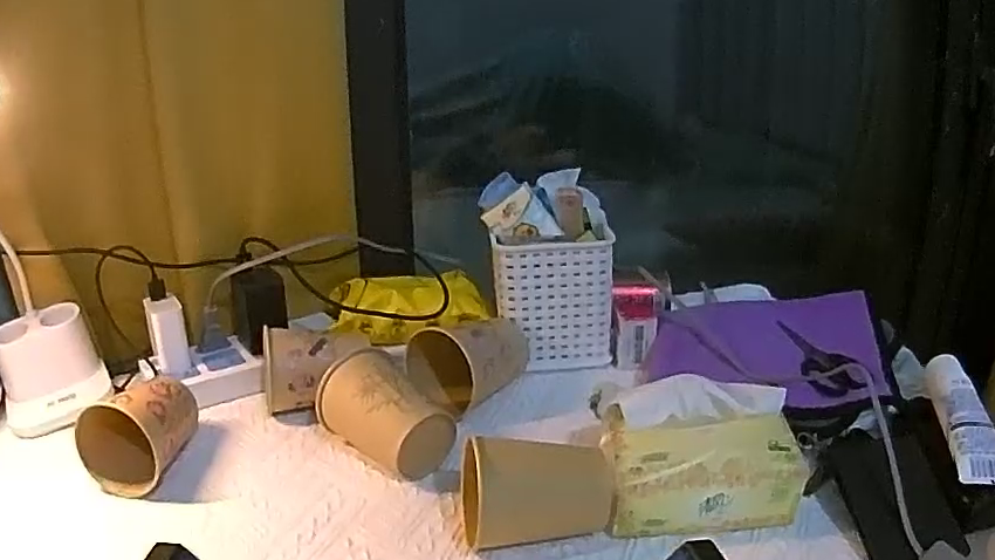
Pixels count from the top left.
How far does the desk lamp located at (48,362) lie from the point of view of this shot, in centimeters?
The depth is 57.3 cm.
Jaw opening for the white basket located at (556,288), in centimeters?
My estimate is 9.6 cm.
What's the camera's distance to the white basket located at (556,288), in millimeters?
I'd estimate 583 mm.
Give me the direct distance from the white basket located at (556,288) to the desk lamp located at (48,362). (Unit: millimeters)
It's about 444 mm.
